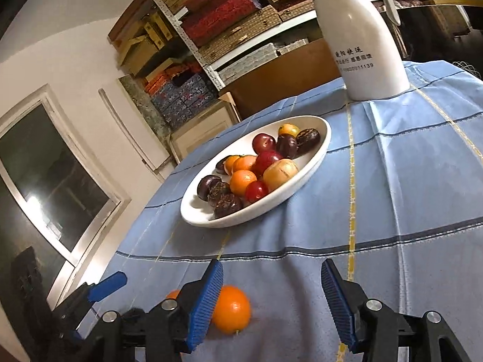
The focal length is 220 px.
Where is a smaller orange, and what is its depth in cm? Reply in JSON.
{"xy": [241, 178], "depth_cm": 26.9}
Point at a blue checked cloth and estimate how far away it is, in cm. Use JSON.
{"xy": [443, 239], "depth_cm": 12.2}
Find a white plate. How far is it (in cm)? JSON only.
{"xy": [197, 211], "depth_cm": 31.9}
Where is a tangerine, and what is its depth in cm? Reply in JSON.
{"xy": [231, 313], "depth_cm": 14.8}
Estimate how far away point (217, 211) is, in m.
0.258
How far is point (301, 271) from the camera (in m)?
0.174
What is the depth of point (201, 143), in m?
1.392
